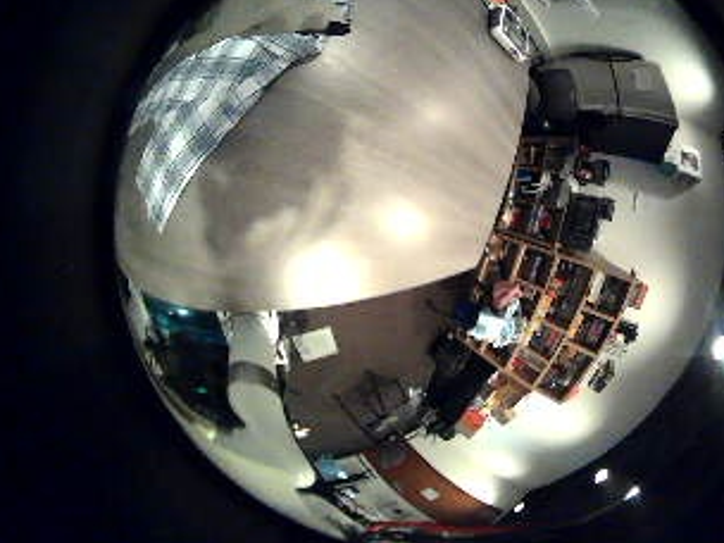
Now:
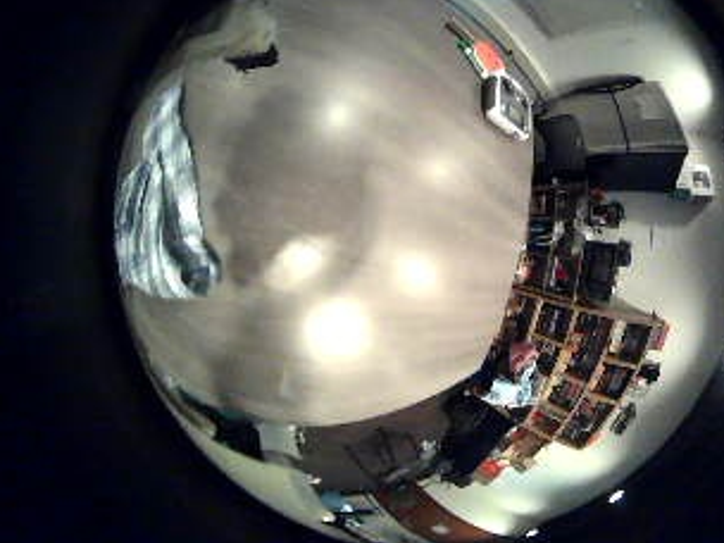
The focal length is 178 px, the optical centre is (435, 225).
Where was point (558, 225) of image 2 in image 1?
[545, 175]
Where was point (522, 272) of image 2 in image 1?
[507, 218]
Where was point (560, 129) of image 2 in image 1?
[556, 82]
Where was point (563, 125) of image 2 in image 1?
[559, 78]
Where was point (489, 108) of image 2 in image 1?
[494, 25]
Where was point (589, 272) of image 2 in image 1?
[572, 221]
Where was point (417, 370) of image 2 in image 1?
[423, 235]
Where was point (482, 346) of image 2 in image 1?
[480, 236]
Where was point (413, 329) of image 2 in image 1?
[423, 180]
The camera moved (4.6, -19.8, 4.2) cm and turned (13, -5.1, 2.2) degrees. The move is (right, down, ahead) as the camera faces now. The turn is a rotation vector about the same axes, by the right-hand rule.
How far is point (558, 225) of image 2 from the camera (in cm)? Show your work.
In image 1: (545, 175)
Lens distortion: too large to triangulate
Depth ≈ 162.4 cm
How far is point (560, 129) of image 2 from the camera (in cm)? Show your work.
In image 1: (556, 82)
Lens distortion: too large to triangulate
Depth ≈ 102.5 cm
